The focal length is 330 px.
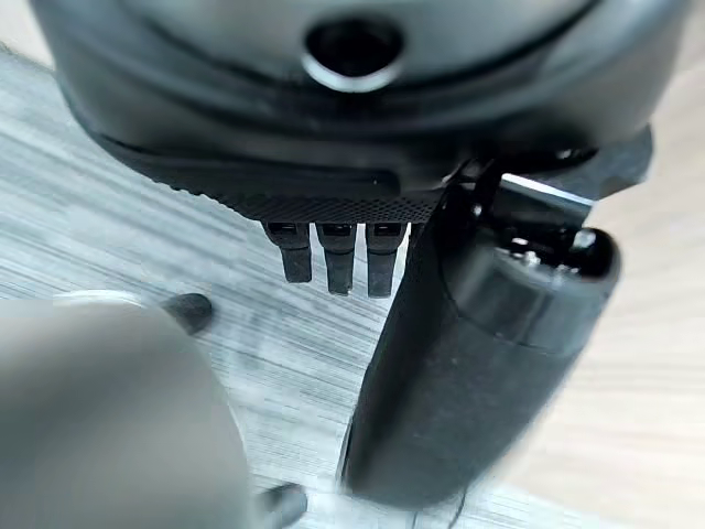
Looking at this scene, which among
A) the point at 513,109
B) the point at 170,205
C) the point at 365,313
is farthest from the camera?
the point at 365,313

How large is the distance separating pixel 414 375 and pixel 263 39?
0.191ft

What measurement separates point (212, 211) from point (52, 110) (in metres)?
0.26

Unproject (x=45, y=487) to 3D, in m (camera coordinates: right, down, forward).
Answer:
(-0.076, 0.050, 0.077)

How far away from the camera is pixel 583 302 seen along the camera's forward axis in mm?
52

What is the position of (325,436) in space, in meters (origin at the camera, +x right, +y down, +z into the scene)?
(-0.074, 0.274, 0.573)

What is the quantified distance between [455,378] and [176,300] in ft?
1.75

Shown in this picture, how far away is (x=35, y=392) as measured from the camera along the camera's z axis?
8.3 cm

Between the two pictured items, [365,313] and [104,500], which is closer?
[104,500]

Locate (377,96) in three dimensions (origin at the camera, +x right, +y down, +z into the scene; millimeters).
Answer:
(1, -25, 46)

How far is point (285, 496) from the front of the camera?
533 mm

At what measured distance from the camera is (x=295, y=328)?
0.57 metres

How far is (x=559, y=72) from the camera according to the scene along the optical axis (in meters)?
0.04

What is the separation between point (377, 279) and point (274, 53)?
129mm

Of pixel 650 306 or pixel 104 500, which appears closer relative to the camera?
pixel 104 500

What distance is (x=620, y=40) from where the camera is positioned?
40 millimetres

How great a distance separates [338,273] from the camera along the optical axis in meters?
0.19

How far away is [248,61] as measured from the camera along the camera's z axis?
0.04 m

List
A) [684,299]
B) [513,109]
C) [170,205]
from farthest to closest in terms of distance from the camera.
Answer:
[170,205]
[684,299]
[513,109]

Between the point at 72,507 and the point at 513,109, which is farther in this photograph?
the point at 72,507

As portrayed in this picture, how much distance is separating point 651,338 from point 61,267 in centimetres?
70.4

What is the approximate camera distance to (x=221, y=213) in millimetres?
554

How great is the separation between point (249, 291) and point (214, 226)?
120 millimetres
